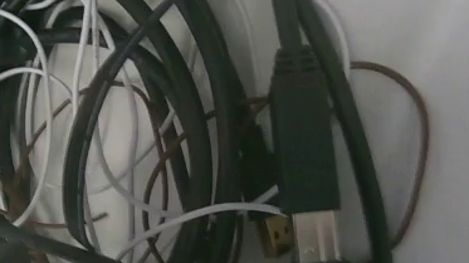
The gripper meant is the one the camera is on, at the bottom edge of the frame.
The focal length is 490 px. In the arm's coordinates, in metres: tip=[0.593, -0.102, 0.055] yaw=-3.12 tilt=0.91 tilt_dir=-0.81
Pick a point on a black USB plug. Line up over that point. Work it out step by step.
Black USB plug: pixel (304, 161)
Spot straight below the gripper: (191, 245)
Error right in the picture: about 0.037 m
Error up in the picture: about 0.032 m
Picture right, in the arm's axes = (cos(yaw), sin(yaw)) = (cos(-3.12), sin(-3.12)) = (-1.000, -0.022)
Picture up, in the arm's axes = (-sin(yaw), cos(yaw)) = (0.022, -1.000)
Move = error right * picture right + error up * picture up = 0.037 * (-1.000, -0.022) + 0.032 * (0.022, -1.000) = (-0.036, -0.033) m
New position = tip + move = (0.593, -0.102) + (-0.036, -0.033) = (0.557, -0.135) m
Length of the move = sqrt((-0.036)^2 + (-0.033)^2) = 0.049 m
Lined up to begin with (within 0.02 m)? 0.049 >= 0.02, so no
